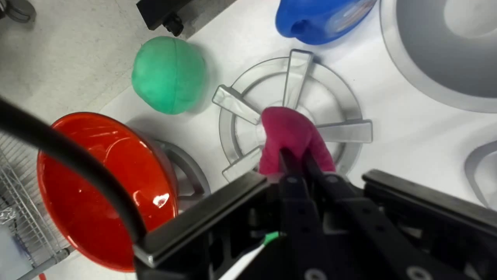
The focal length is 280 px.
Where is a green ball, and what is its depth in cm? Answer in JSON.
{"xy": [168, 77], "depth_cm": 23.3}
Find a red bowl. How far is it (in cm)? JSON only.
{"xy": [85, 217], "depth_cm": 31.0}
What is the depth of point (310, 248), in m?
0.080
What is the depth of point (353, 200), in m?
0.107
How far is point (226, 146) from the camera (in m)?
0.278
